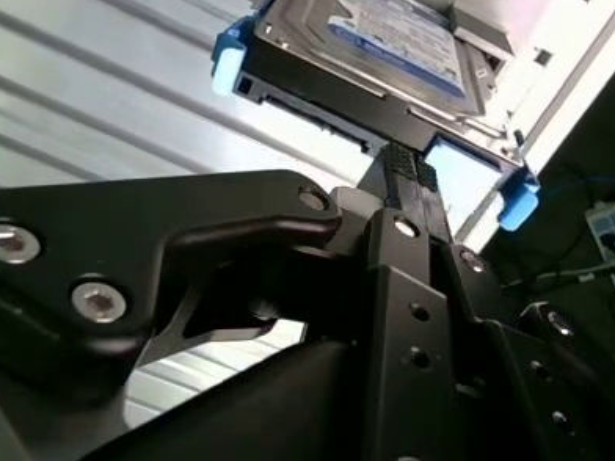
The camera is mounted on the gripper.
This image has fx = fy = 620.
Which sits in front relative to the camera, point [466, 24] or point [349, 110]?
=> point [349, 110]
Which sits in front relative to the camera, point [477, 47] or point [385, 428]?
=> point [385, 428]
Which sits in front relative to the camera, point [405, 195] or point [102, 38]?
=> point [405, 195]
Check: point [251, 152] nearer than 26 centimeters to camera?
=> no
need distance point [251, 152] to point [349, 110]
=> 19.5 centimeters
